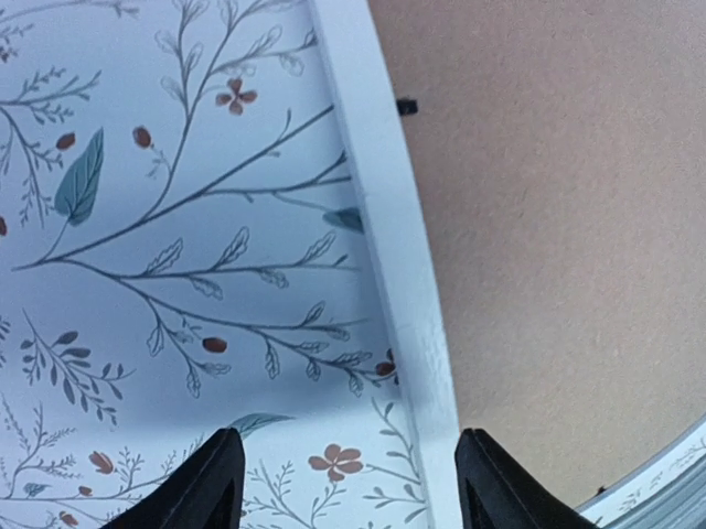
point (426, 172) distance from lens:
107mm.
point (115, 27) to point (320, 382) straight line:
144mm.
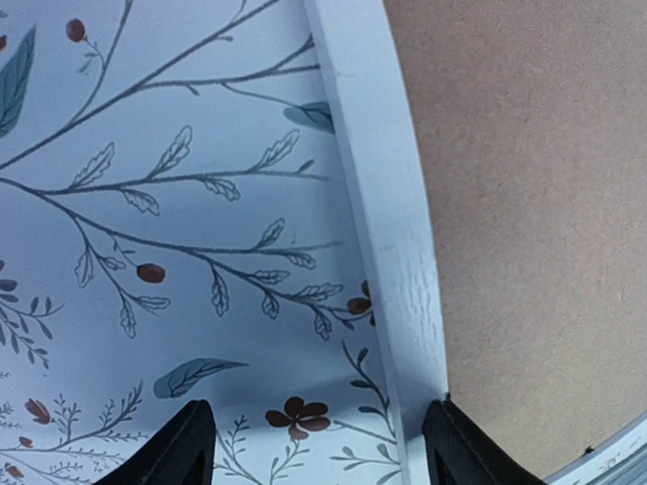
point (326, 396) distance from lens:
105mm.
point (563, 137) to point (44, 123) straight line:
146mm.
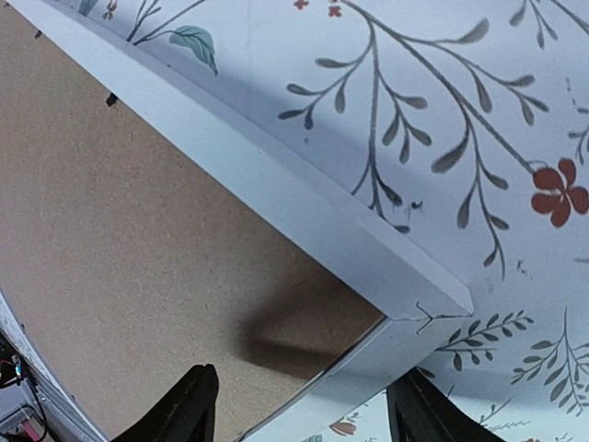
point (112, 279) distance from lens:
137mm.
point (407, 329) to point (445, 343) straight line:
17mm.
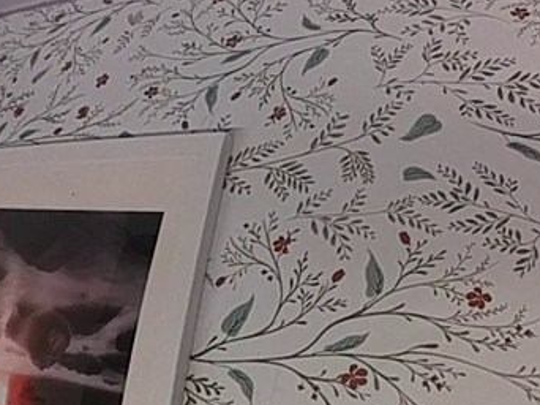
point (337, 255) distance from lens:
357mm.
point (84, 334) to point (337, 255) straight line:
203mm.
